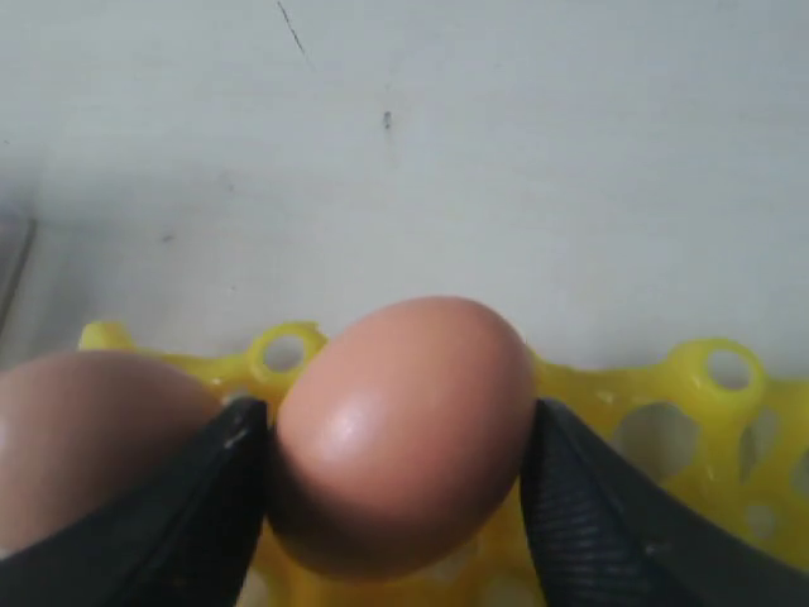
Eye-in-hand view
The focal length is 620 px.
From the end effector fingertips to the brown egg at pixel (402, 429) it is 32 millimetres.
